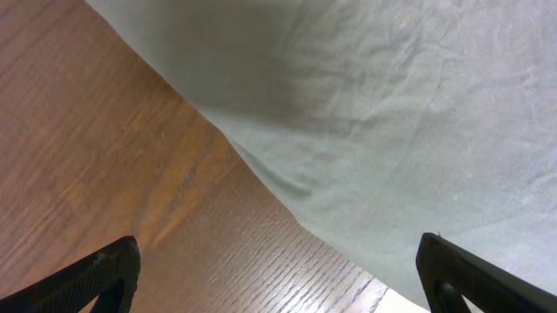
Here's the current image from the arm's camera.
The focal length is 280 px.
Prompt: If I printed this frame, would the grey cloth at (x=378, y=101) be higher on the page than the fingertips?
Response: Yes.

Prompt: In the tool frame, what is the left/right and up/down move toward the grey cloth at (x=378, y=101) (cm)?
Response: Right 6.6 cm; up 2.7 cm.

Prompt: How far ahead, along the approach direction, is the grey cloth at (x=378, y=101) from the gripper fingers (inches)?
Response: ~4.4 in.

